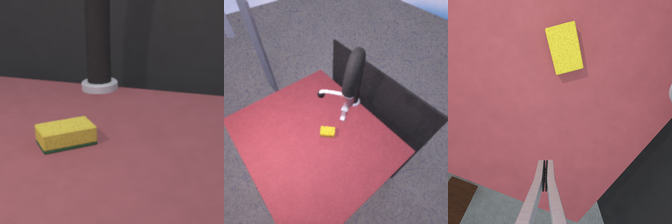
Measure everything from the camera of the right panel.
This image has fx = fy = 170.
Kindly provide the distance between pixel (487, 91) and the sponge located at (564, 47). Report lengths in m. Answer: Just about 0.213 metres.
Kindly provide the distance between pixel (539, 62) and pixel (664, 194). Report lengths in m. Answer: Just about 0.560 metres.
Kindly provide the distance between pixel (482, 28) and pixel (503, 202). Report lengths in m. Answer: Just about 1.845 metres.
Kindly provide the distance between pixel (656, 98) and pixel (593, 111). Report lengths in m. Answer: Just about 0.170 metres.
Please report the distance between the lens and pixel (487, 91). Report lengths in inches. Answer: It's 16.3 inches away.
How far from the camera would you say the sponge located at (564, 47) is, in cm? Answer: 35.7 centimetres, roughly.
